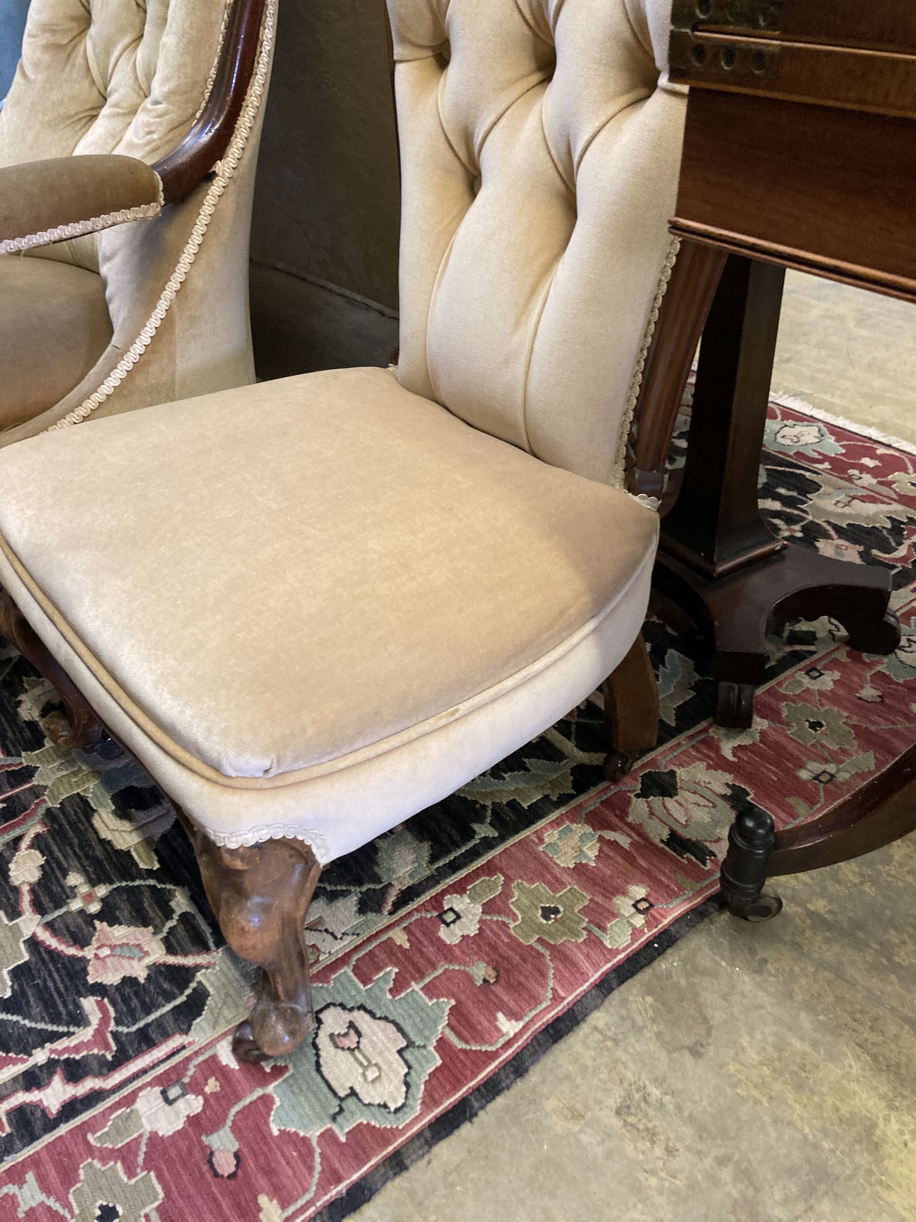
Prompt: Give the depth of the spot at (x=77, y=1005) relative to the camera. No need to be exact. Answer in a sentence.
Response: The range from the camera to the spot at (x=77, y=1005) is 1.3 meters.

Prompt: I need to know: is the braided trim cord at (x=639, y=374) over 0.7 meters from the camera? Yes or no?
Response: yes

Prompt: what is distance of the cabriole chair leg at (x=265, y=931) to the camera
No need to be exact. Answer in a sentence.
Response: The distance from the camera to the cabriole chair leg at (x=265, y=931) is 1.2 meters.

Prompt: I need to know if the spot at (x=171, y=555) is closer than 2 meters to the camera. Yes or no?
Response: yes

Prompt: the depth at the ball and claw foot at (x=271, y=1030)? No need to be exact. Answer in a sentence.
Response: From the lens, the ball and claw foot at (x=271, y=1030) is about 1.2 meters away.

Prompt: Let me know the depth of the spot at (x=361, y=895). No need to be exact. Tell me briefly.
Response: The depth at the spot at (x=361, y=895) is 1.4 meters.

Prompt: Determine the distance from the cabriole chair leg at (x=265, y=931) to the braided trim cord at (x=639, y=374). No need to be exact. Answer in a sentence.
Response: Measured in 3D, the distance from the cabriole chair leg at (x=265, y=931) to the braided trim cord at (x=639, y=374) is 0.6 meters.

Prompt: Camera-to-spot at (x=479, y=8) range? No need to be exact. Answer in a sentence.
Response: In camera coordinates, the spot at (x=479, y=8) has a depth of 1.3 meters.

